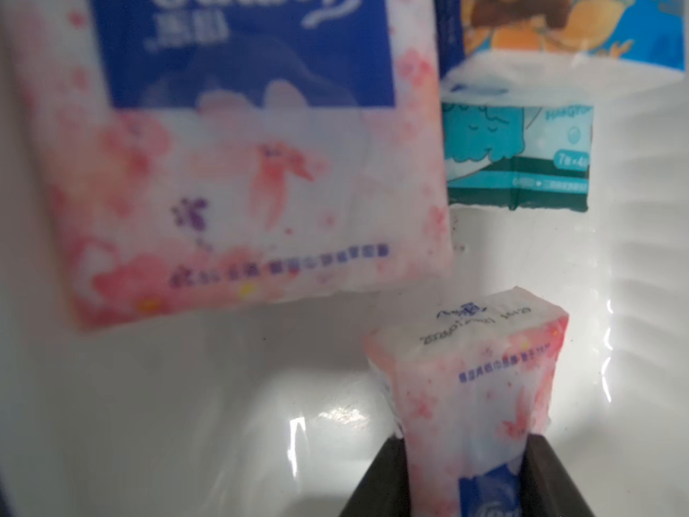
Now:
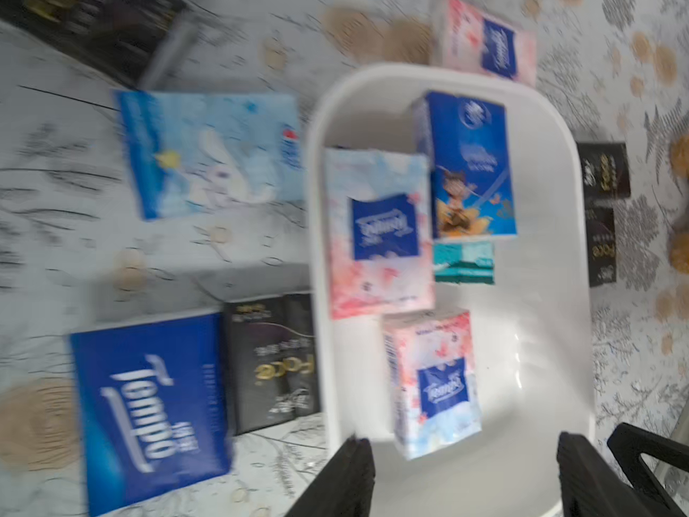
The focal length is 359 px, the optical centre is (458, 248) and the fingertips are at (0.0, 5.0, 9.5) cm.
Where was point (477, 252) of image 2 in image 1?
[558, 137]
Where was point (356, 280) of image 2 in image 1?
[144, 190]
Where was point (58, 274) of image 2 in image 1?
out of view
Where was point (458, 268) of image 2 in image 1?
[513, 174]
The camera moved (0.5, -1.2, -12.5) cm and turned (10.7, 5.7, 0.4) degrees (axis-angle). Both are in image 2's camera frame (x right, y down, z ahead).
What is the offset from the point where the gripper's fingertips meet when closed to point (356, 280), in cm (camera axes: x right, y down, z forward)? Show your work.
Match in image 1: (144, 190)
Lens distortion: small
With the camera's turn undone = (144, 190) rotated by (-10.7, -5.7, -0.4) degrees = (79, 258)
Shift in x = 79 − 356 = -277 px
Pixels from centre = 79 − 458 = -379 px
Depth = (focal length × move right − pixels from centre × move ahead) ÷ shift = (359 × 0.5 − (-379) × (-12.5)) ÷ (-277) = (179.5 − 4737.5) ÷ (-277) = -4558 ÷ (-277) = 16.5 cm
Right of the camera = (x − centre x) × depth ÷ focal length = (356 − 458) × 16.5 ÷ 359 = -4.7 cm
Down from the camera = (y − centre y) × depth ÷ focal length = (280 − 248) × 16.5 ÷ 359 = 1.5 cm
Offset = (right, down, depth) − fingertips = (-4.7, 1.5, 16.5) − (0.0, 5.0, 9.5) = (-4.7, -3.5, 7.0) cm
Would the fingertips close on that exact spot? no
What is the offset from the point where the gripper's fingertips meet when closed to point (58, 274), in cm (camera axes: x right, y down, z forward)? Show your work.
Match in image 1: out of view, so can't triangulate
Depth ≈ 16.2 cm
Right of the camera = (x − centre x) × depth ÷ focal length = (58 − 458) × 16.2 ÷ 359 = -18.1 cm
Down from the camera = (y − centre y) × depth ÷ focal length = (274 − 248) × 16.2 ÷ 359 = 1.2 cm
Offset = (right, down, depth) − fingertips = (-18.1, 1.2, 16.2) − (0.0, 5.0, 9.5) = (-18.1, -3.8, 6.7) cm
Would the fingertips close on that exact spot? no
